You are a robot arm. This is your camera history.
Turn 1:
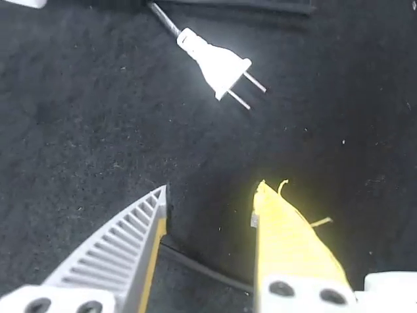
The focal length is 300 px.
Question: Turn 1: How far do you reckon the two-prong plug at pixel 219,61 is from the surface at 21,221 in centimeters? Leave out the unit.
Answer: 13.7

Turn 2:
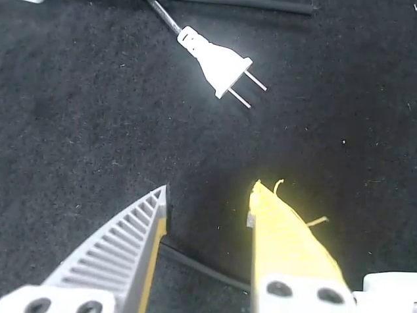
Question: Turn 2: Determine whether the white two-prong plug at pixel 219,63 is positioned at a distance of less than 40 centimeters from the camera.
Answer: Yes

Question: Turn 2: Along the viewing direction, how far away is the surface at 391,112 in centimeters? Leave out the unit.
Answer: 17.4

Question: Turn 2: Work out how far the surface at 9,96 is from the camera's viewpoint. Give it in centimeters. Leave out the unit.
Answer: 16.3

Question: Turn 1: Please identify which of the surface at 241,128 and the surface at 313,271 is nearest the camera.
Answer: surface at 313,271

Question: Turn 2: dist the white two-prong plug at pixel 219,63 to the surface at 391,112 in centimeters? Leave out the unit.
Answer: 10.2

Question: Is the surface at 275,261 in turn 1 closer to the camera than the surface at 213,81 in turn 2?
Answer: Yes

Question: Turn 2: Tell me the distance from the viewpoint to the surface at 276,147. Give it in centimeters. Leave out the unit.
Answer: 16.8

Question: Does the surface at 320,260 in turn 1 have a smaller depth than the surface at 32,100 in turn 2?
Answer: Yes

